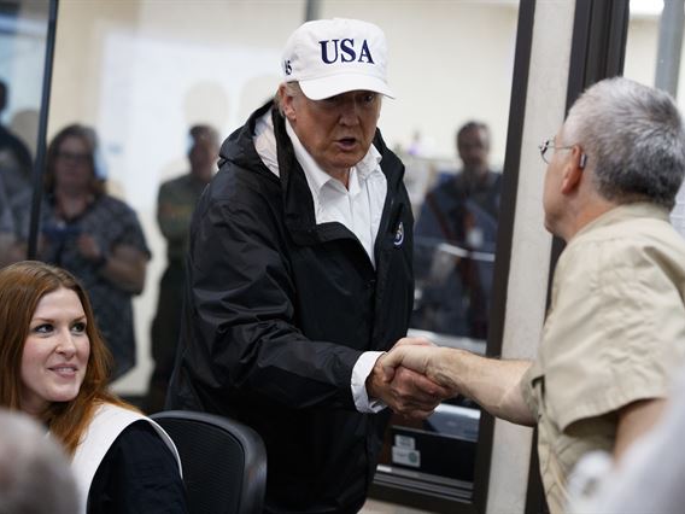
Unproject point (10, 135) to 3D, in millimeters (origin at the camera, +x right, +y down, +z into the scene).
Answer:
(-1641, -599, 5988)

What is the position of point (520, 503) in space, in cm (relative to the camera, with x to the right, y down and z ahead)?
(56, 77, 378)

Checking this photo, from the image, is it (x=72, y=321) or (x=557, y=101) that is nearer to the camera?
(x=72, y=321)

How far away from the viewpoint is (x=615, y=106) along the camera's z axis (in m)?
1.98

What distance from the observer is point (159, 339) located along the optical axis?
6.16m

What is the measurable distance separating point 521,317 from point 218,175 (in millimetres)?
1175

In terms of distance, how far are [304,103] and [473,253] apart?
5.08 m

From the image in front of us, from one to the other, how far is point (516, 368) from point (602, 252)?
0.56m

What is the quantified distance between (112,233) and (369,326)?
293 centimetres

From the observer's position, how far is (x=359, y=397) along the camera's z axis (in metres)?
2.76

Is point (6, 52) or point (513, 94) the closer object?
point (513, 94)

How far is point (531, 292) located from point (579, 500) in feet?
8.10

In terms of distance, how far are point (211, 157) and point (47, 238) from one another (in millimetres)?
992

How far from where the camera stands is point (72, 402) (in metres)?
2.77

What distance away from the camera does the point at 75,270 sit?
559 cm

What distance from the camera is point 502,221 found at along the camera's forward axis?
375cm

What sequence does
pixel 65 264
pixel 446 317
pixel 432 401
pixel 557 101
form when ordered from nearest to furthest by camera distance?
1. pixel 432 401
2. pixel 557 101
3. pixel 65 264
4. pixel 446 317

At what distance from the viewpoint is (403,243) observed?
323 centimetres

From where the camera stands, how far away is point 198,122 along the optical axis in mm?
6505

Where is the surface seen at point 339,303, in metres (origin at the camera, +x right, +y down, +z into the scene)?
(-0.01, 0.12, 3.00)

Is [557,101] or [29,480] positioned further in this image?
[557,101]

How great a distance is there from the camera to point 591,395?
1.77 meters

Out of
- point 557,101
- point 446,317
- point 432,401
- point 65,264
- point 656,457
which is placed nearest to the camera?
point 656,457
